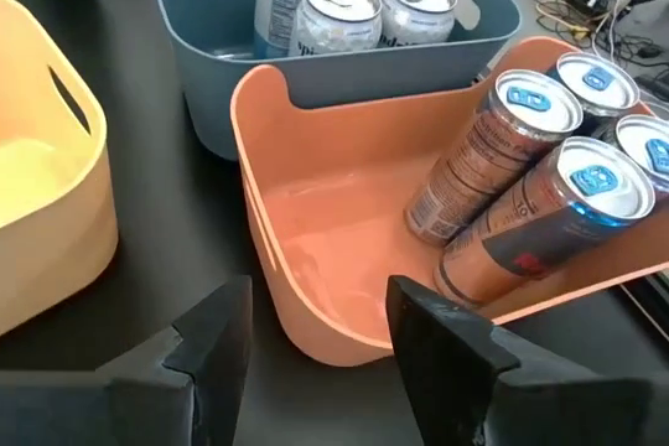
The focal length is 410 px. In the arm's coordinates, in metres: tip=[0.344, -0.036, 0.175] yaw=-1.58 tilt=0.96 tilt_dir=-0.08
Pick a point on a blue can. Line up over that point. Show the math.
Blue can: pixel (605, 91)
Where the gripper would land: (268, 411)
Error right in the image ~ 0.194 m
Error up in the image ~ 0.161 m
Image right, in the arm's axes = (cos(yaw), sin(yaw)) = (cos(-1.58), sin(-1.58)) = (-0.009, -1.000)
Image up, in the arm's axes = (-sin(yaw), cos(yaw)) = (1.000, -0.009)
Move = error right * image right + error up * image up = 0.194 * (-0.009, -1.000) + 0.161 * (1.000, -0.009) = (0.159, -0.195) m
Goal = tip + move = (0.344, -0.036) + (0.159, -0.195) = (0.503, -0.231) m
Length of the move = sqrt(0.159**2 + (-0.195)**2) = 0.252 m
Lined up before moving (within 0.02 m)? 0.252 >= 0.02, so no
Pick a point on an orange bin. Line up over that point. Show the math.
Orange bin: pixel (338, 161)
Where the gripper would land: (268, 411)
Error right in the image ~ 0.052 m
Error up in the image ~ 0.188 m
Image right, in the arm's axes = (cos(yaw), sin(yaw)) = (cos(-1.58), sin(-1.58)) = (-0.009, -1.000)
Image up, in the arm's axes = (-sin(yaw), cos(yaw)) = (1.000, -0.009)
Move = error right * image right + error up * image up = 0.052 * (-0.009, -1.000) + 0.188 * (1.000, -0.009) = (0.188, -0.054) m
Goal = tip + move = (0.344, -0.036) + (0.188, -0.054) = (0.532, -0.090) m
Length of the move = sqrt(0.188**2 + (-0.054)**2) = 0.196 m
Lined up before moving (within 0.02 m)? 0.196 >= 0.02, so no
